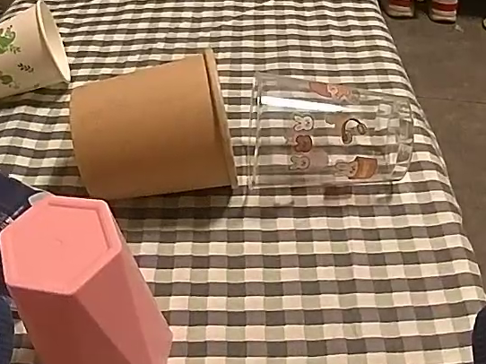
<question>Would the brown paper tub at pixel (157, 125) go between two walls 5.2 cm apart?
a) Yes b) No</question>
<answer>b</answer>
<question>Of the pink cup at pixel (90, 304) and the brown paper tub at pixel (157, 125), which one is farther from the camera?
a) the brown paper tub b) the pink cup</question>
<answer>a</answer>
